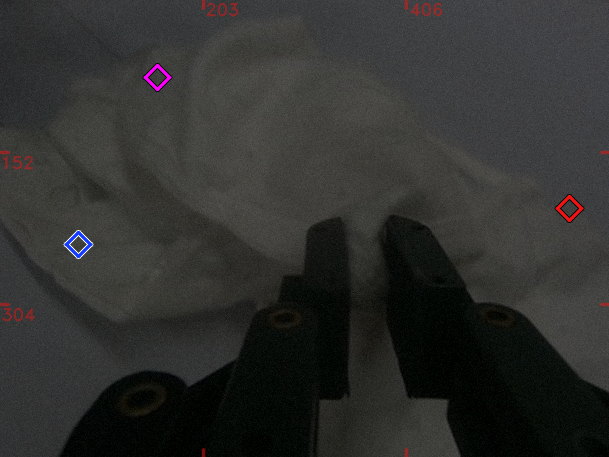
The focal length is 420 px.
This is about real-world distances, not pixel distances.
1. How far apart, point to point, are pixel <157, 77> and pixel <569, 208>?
0.191 m
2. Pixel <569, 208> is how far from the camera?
0.188 m
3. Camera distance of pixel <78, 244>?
0.170 m
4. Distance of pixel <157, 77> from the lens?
0.165 m
